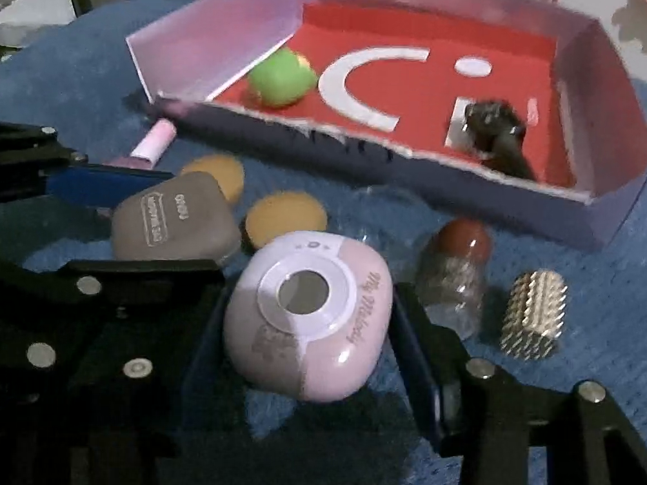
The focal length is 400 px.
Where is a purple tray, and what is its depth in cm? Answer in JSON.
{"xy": [616, 94], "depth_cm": 19.2}
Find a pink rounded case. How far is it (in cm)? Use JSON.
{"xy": [313, 316], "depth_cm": 9.9}
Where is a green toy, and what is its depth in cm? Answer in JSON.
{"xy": [280, 78], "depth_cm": 25.6}
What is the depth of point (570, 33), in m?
0.278
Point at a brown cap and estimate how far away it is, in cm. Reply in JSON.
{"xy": [465, 240], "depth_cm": 15.9}
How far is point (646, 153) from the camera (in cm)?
13.3
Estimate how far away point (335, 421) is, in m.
0.129
